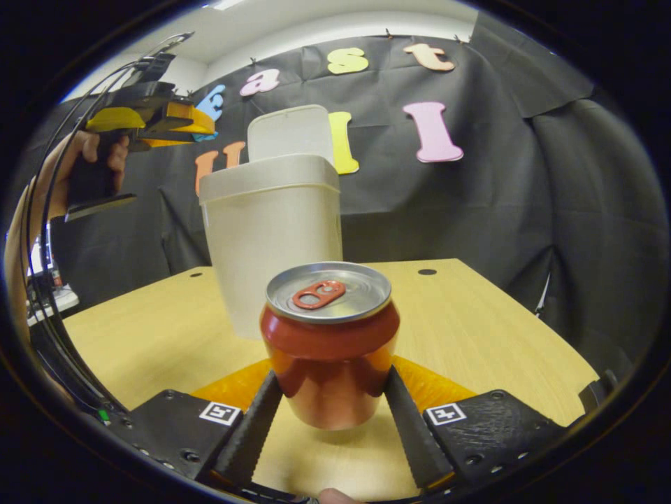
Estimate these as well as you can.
Prompt: Between the garbage bin @ [274, 238] and the pop can @ [330, 346], which is at greater depth? Answer in a sentence.
Response: Of the garbage bin @ [274, 238] and the pop can @ [330, 346], the camera is farther from the garbage bin.

Prompt: How far away from the viewer does the tabletop @ [480, 322] sit? No need to be exact. Answer in a sentence.
Response: The range from the camera to the tabletop @ [480, 322] is 294 millimetres.

Prompt: How far off is the spot at pixel [430, 278] from whoever took this picture? No need to be exact. Answer in a sentence.
Response: The spot at pixel [430, 278] is at a depth of 553 millimetres.

Prompt: Camera-to-spot at pixel [354, 331] range? No need to be exact. Answer in a sentence.
Response: The distance between the lens and the spot at pixel [354, 331] is 79 millimetres.

Prompt: In terms of distance to the camera, which is greater: the spot at pixel [496, 323] or the spot at pixel [321, 144]? Answer in a sentence.
Response: Depth comparison of the spot at pixel [496, 323] and the spot at pixel [321, 144]: the farther is the spot at pixel [321, 144].

Prompt: Tell me the distance between the spot at pixel [374, 384] and the garbage bin @ [274, 238]. No need to be exact. Answer in a sentence.
Response: From the spot at pixel [374, 384] to the garbage bin @ [274, 238] it is 237 millimetres.

Prompt: What's the distance to the spot at pixel [205, 274] from the camera position? No need to be exact. Answer in a sentence.
Response: From the viewpoint of this photo, the spot at pixel [205, 274] is 819 millimetres away.

